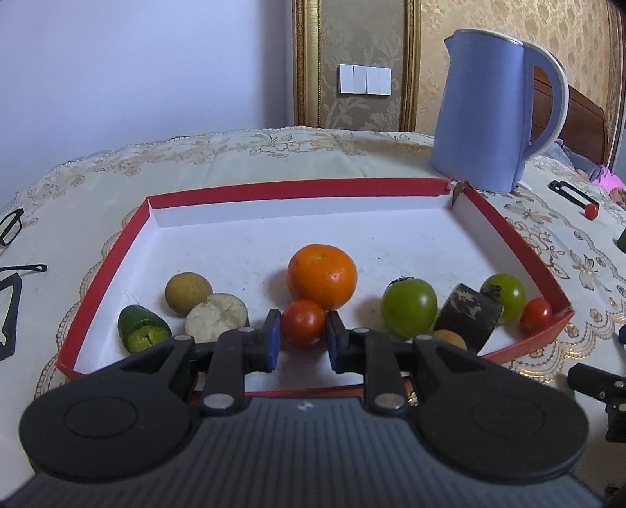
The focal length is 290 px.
<question>What depth does the camera see the brown round fruit located at x=188, y=293 at in millimeters? A rough figure will do. Tell me briefly.</question>
<answer>It's 162 mm away.</answer>
<question>What's the range from the camera to the orange located at x=322, y=276 in millimeters? A rough figure will do. Tell me briefly.</question>
<answer>I'd say 162 mm.</answer>
<question>Depth reading at pixel x=176, y=358 in millimeters? A rough figure will do. Tell me briefly.</question>
<answer>About 77 mm.</answer>
<question>farther from camera: pixel x=113, y=164 or the green tomato located at x=409, y=307? Tell me briefly.</question>
<answer>Pixel x=113, y=164, I'd say.</answer>
<question>How much distance separates the camera from pixel x=236, y=55 in millimeters? A rough figure will do. Tell me briefly.</question>
<answer>Depth: 693 mm.</answer>
<question>Pixel x=263, y=186 vs the small red tomato located at x=303, y=322: how much deeper into the scene is the first in millimeters? A rough figure will do. Tell me briefly.</question>
<answer>Pixel x=263, y=186 is 119 mm farther back.</answer>
<question>For pixel x=132, y=88 and the red box located at x=297, y=188, whose distance to the camera is larger? Tell me briefly.</question>
<answer>I think pixel x=132, y=88.</answer>
